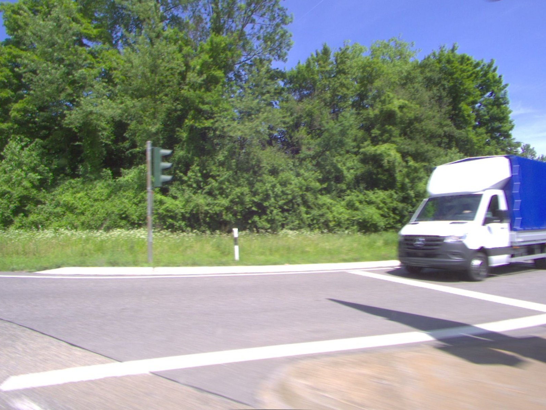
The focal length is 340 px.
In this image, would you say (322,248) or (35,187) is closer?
(322,248)

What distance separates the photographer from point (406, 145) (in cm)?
3030

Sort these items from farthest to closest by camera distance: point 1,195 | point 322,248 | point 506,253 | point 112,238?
point 1,195, point 322,248, point 112,238, point 506,253

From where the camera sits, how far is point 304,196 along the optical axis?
22.3 meters

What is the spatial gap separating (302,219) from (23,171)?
1683 centimetres

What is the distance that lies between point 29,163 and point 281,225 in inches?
604

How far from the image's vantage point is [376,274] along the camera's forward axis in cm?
936

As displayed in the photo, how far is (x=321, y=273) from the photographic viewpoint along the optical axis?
9581 mm

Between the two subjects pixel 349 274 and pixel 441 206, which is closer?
pixel 349 274

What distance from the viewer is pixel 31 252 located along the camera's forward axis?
43.6 feet

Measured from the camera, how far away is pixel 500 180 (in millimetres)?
8827

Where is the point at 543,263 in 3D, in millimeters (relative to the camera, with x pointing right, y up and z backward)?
(8358, -1729, -10423)

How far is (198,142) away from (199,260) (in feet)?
40.7

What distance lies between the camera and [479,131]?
36.2 metres

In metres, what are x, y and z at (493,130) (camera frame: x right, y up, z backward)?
(25.61, 8.26, -39.31)

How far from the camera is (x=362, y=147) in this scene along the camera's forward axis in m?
25.6

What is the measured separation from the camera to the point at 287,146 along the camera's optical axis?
29.5 metres

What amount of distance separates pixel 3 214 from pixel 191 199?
33.8 feet

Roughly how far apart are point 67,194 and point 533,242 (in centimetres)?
2197

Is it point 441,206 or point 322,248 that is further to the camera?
point 322,248

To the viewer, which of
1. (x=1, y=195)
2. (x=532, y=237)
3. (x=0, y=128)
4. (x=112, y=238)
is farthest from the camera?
(x=0, y=128)

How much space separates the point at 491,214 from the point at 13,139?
84.5ft

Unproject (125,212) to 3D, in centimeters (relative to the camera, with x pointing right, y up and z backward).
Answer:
(-854, -43, -1924)
